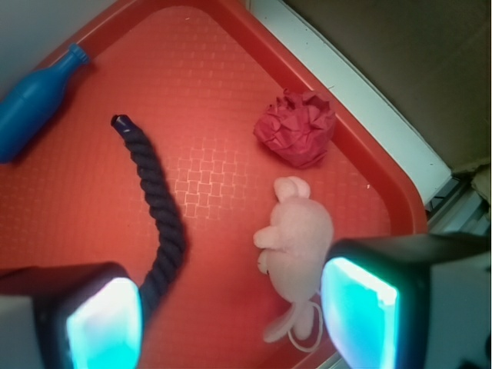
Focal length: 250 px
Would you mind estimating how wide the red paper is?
about 39mm
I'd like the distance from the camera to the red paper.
about 142mm
